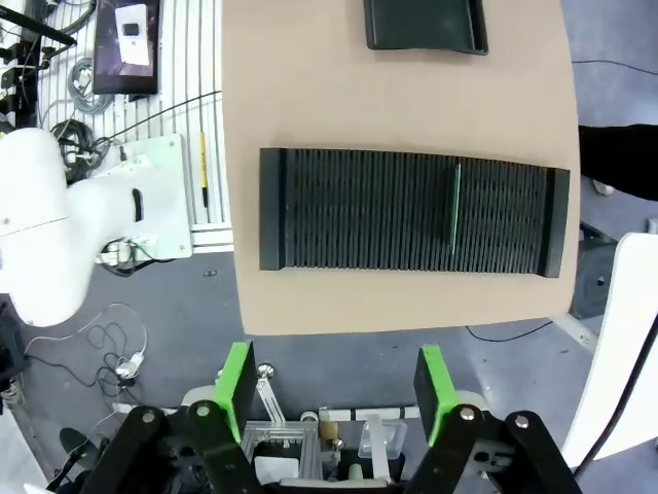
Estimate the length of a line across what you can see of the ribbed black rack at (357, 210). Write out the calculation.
Real span ≈ 17.6 cm
Edges: (412, 270), (415, 154)
Apparent span = √((415 - 412)² + (270 - 154)²) = 116 px
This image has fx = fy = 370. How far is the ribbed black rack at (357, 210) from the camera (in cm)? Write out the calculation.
Depth = focal length · real span / apparent span = 370 · 17.6 / 116 = 56.1 cm
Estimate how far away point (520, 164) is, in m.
0.513
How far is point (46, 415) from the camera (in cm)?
178.2
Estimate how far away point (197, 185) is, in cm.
68.8
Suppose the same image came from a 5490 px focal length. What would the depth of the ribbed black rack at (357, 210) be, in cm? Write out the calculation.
Depth = focal length · real span / apparent span = 5490 · 17.6 / 116 = 833.0 cm
